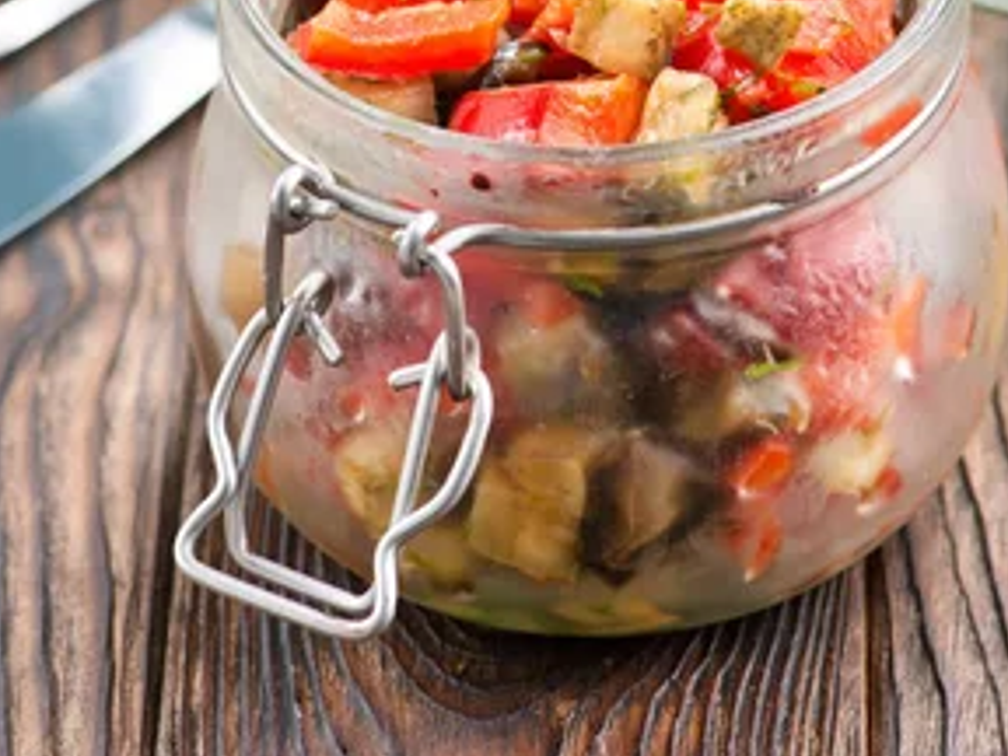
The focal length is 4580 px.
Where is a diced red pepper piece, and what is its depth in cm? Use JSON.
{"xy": [404, 36], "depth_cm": 56.3}
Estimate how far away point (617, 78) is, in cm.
55.4
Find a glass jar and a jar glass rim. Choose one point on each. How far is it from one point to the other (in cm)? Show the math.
Glass jar: pixel (586, 274), depth ≈ 54.4 cm
Jar glass rim: pixel (638, 152), depth ≈ 53.3 cm
Offset across the image ≈ 1.7 cm
Depth offset = 54.4 - 53.3 = 1.1 cm
Straight-line distance = √(offset across the image² + depth offset²) = √(1.7² + 1.1²) = 2.0 cm
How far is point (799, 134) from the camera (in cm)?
54.2
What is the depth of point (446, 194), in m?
0.542
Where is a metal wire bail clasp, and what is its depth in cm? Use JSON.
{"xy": [264, 393], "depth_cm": 54.1}
